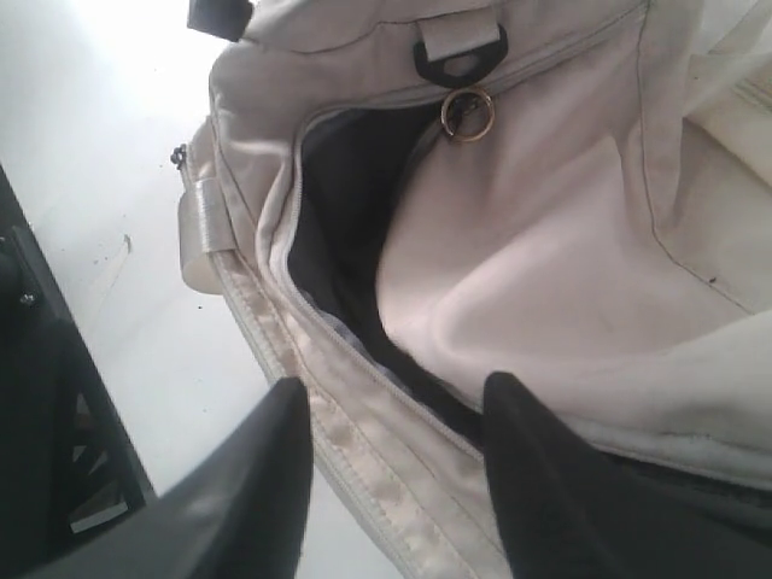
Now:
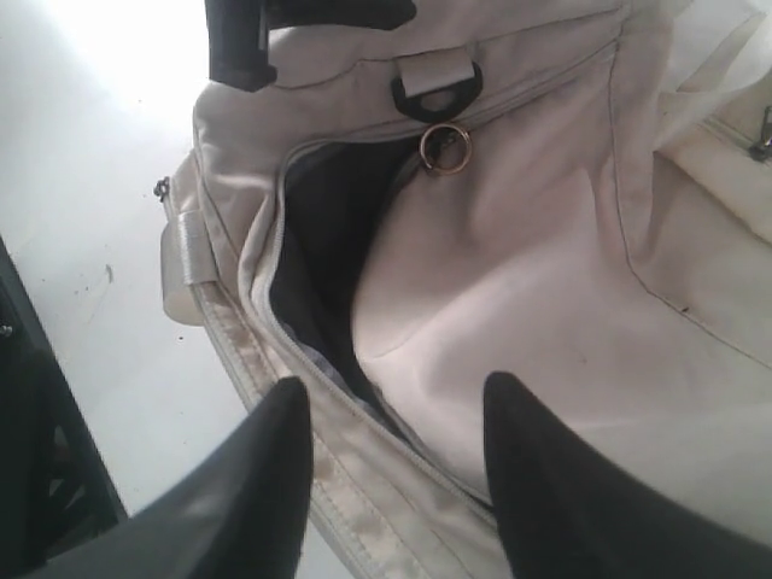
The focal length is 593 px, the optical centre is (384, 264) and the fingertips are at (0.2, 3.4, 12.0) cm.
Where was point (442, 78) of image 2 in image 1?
[466, 42]
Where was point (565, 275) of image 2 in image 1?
[588, 244]
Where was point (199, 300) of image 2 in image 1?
[217, 269]
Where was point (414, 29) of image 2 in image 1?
out of view
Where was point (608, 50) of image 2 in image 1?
[639, 10]
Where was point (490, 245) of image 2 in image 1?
[513, 213]
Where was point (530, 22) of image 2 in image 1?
out of view
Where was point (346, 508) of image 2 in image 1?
[366, 474]
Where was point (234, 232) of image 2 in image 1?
[251, 200]
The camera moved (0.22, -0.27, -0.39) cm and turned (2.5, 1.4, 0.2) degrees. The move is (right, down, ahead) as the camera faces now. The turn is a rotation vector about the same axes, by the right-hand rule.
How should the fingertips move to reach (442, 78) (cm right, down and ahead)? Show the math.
Same point in image 1: (466, 42)
Lens distortion: small
Corrected for the turn = (466, 42) rotated by (-2.5, -1.4, -0.2) degrees = (449, 71)
Parallax in x = 449 − 442 = 7 px, too small to triangulate
Depth ≈ 27.7 cm
Right of the camera = (x − centre x) × depth ÷ focal length = (442 − 384) × 27.7 ÷ 593 = 2.7 cm
Down from the camera = (y − centre y) × depth ÷ focal length = (78 − 264) × 27.7 ÷ 593 = -8.7 cm
Offset = (right, down, depth) − fingertips = (2.7, -8.7, 27.7) − (0.2, 3.4, 12.0) = (2.5, -12.1, 15.7) cm
Between the fingers? no
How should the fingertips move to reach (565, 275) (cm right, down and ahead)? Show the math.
Same point in image 1: (588, 244)
Lens distortion: small
Corrected for the turn = (588, 244) rotated by (-2.5, -1.4, -0.2) degrees = (572, 269)
Parallax in x = 572 − 565 = 7 px, too small to triangulate
Depth ≈ 30.0 cm
Right of the camera = (x − centre x) × depth ÷ focal length = (565 − 384) × 30.0 ÷ 593 = 9.2 cm
Down from the camera = (y − centre y) × depth ÷ focal length = (275 − 264) × 30.0 ÷ 593 = 0.6 cm
Offset = (right, down, depth) − fingertips = (9.2, 0.6, 30.0) − (0.2, 3.4, 12.0) = (9.0, -2.8, 18.0) cm
Between the fingers? no
